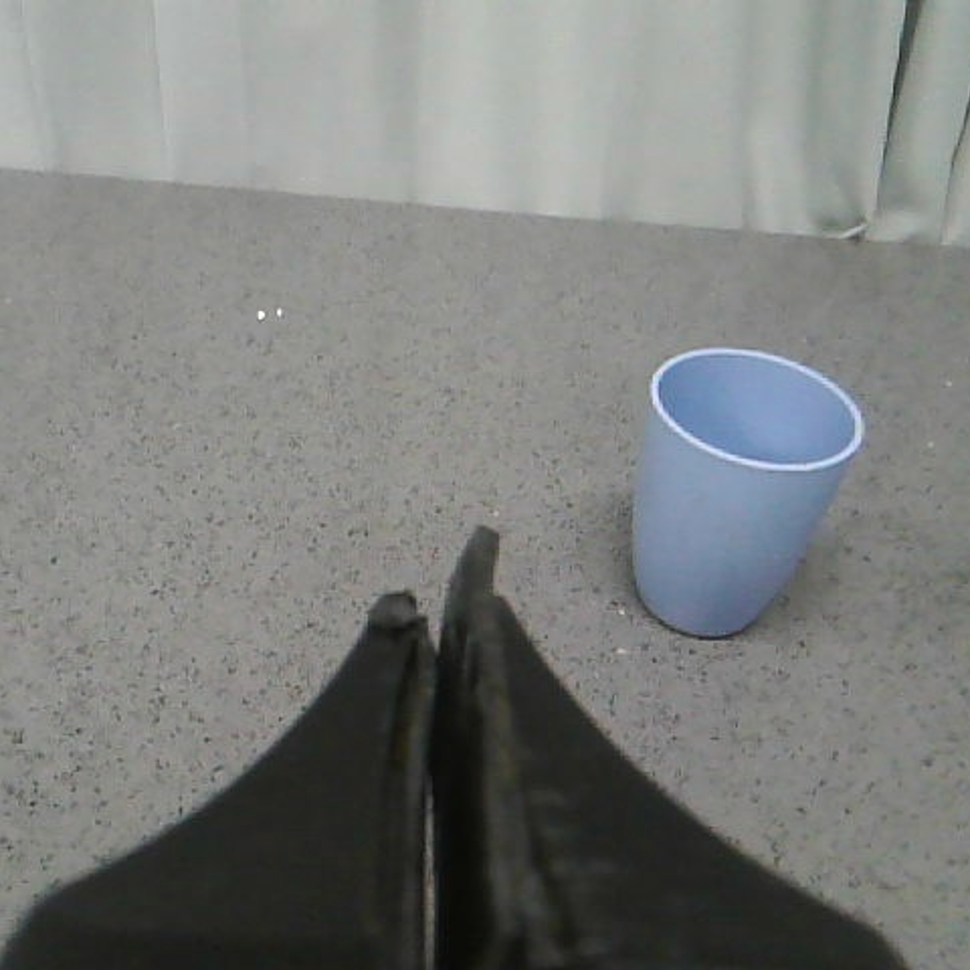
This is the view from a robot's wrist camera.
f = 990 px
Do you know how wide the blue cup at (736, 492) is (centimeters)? 7.1cm
